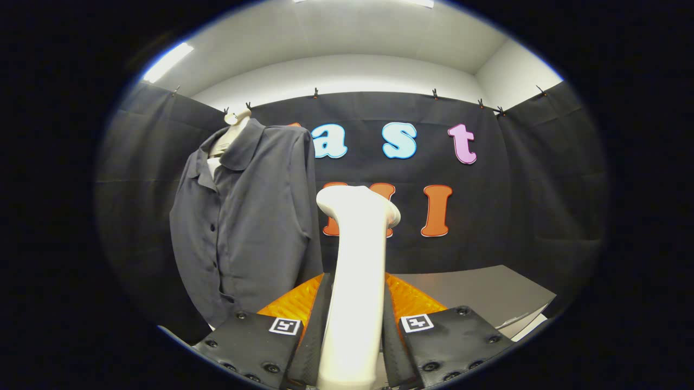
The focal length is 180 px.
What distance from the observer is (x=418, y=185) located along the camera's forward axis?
0.906m

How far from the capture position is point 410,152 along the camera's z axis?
2.978ft

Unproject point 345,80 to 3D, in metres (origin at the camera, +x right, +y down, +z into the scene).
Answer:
(-0.060, -1.257, 1.242)

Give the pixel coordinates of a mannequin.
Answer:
(235, 130)

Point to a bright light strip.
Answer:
(168, 61)

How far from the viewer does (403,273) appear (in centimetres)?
90.9

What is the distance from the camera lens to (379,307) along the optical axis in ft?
0.282

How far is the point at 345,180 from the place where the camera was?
3.094 feet

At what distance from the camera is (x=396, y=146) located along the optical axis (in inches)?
36.06

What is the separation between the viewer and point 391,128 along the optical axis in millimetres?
921

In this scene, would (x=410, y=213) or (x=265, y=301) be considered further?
(x=410, y=213)

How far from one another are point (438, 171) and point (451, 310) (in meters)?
0.968

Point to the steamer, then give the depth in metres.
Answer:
[356,271], 0.109 metres

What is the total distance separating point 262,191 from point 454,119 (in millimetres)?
1157

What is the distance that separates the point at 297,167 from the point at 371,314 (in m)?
0.287

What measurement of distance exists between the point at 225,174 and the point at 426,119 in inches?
42.03

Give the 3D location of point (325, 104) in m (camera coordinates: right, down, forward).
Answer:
(-0.174, -0.732, 0.982)

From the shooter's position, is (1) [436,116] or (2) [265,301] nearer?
(2) [265,301]

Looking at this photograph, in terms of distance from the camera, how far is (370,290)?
0.097m

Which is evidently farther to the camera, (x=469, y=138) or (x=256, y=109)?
(x=256, y=109)
